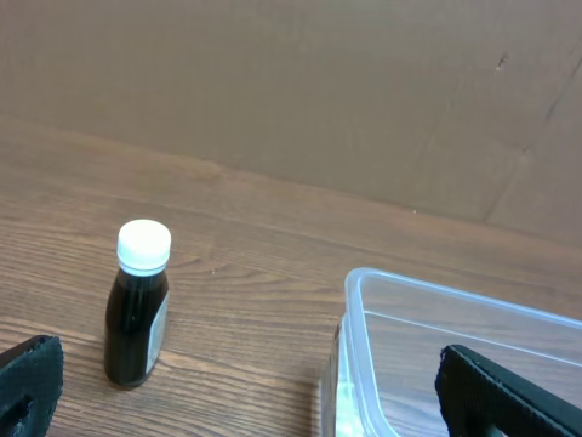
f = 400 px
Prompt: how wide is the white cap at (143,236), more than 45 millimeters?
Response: nope

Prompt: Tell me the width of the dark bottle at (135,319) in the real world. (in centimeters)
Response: Something like 3.4 centimeters.

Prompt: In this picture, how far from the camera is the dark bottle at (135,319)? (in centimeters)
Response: Roughly 23.2 centimeters from the viewpoint.

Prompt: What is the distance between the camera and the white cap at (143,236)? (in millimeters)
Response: It's 223 millimeters away.

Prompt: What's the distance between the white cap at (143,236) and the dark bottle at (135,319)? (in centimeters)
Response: My estimate is 5.1 centimeters.

